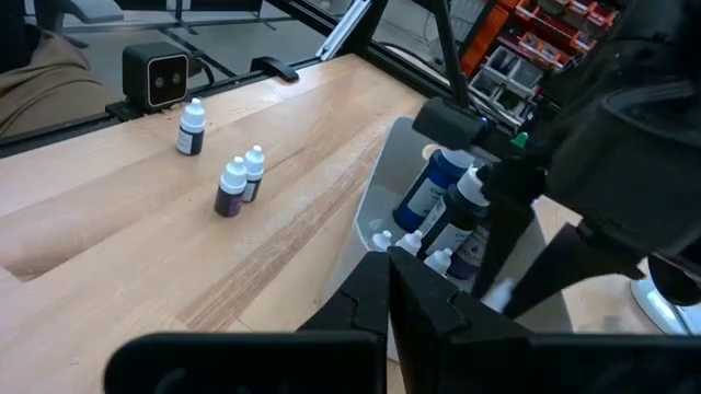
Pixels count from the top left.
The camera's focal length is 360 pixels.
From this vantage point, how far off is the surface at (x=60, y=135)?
260 millimetres.
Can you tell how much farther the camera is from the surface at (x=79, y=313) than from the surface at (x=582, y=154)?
58 millimetres.
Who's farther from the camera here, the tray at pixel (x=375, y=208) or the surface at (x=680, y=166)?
The tray at pixel (x=375, y=208).
